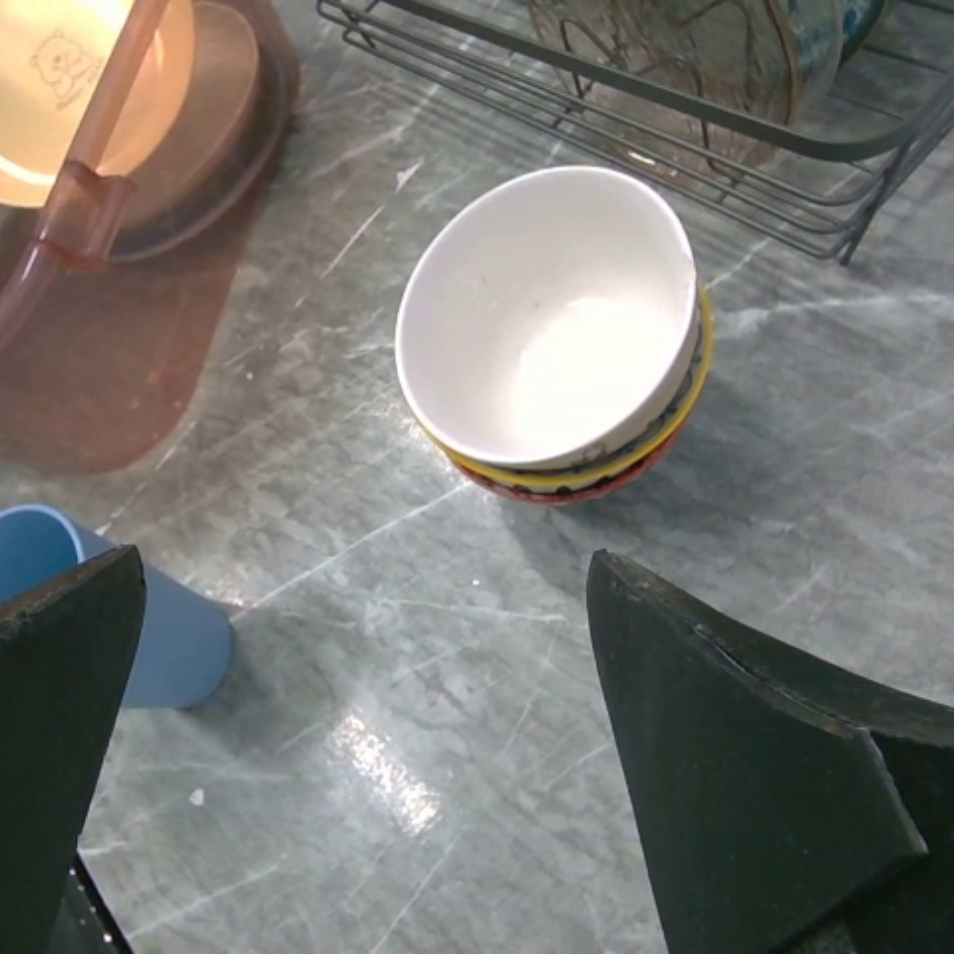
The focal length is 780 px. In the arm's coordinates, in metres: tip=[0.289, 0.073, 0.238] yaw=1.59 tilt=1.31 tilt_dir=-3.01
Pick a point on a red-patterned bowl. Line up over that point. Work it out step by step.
Red-patterned bowl: pixel (605, 487)
Going straight down, the gripper lands at: (582, 710)
Offset right in the image ~ 0.027 m
Offset up in the image ~ 0.079 m
Image right, in the arm's axes = (cos(yaw), sin(yaw)) = (cos(1.59), sin(1.59)) = (-0.019, 1.000)
Image up, in the arm's axes = (-sin(yaw), cos(yaw)) = (-1.000, -0.019)
Move = offset right * image right + offset up * image up = 0.027 * (-0.019, 1.000) + 0.079 * (-1.000, -0.019) = (-0.080, 0.025) m
Goal = tip + move = (0.289, 0.073) + (-0.080, 0.025) = (0.209, 0.098) m
Distance to move = sqrt((-0.080)**2 + 0.025**2) = 0.084 m
Lined up to begin with (within 0.02 m)? 0.084 >= 0.02, so no
